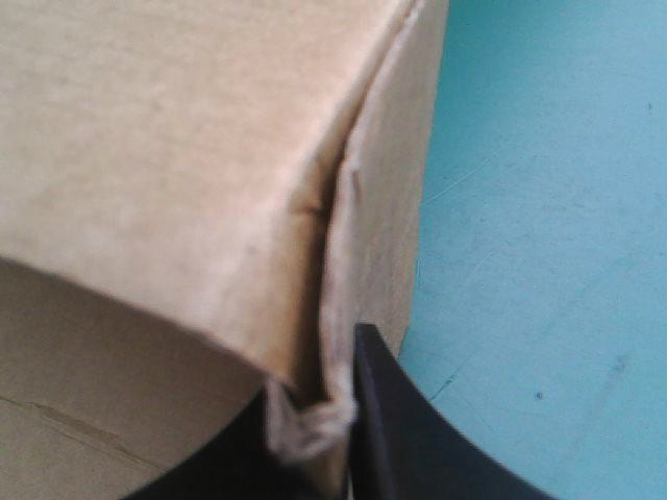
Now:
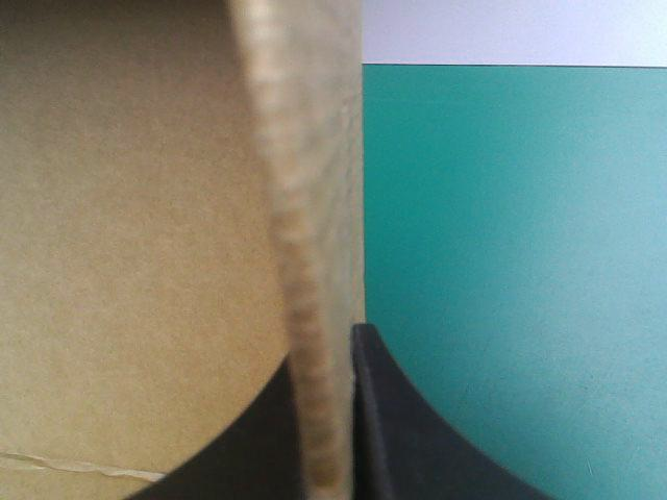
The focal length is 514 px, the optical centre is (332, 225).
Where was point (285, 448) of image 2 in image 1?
on the gripper
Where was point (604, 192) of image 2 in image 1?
out of view
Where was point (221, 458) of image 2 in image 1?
on the gripper
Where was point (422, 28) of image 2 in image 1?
out of view
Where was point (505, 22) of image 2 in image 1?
out of view
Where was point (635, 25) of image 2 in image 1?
out of view
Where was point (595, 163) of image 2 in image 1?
out of view
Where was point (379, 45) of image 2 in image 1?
out of view
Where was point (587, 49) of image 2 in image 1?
out of view
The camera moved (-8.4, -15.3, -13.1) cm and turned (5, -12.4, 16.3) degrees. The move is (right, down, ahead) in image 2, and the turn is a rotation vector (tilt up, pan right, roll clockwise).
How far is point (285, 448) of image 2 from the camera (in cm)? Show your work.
In image 1: it moves with the camera, so can't triangulate
Depth by eye ≈ 7.1 cm
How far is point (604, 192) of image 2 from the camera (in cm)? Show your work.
In image 1: out of view, so can't triangulate
Depth by eye ≈ 44.0 cm
